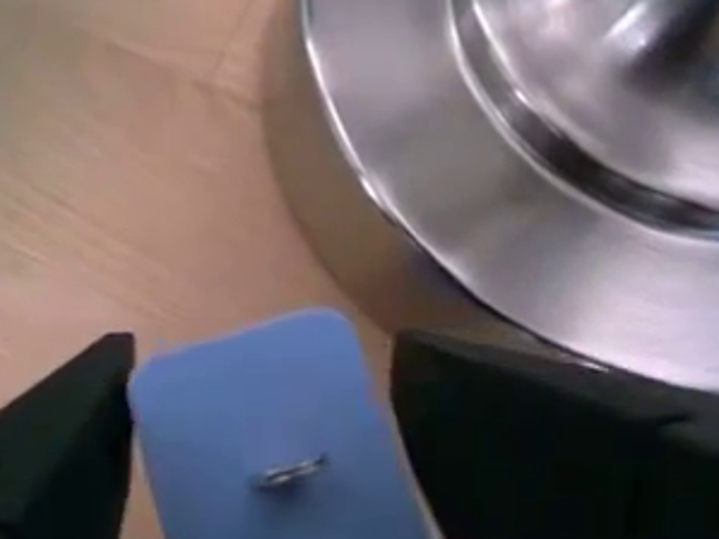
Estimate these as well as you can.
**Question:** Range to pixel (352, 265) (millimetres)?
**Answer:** Looks like 143 millimetres.

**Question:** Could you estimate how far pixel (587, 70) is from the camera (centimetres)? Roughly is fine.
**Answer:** Estimated at 12 centimetres.

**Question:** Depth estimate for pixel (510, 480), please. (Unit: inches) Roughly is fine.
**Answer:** I'd say 3 inches.

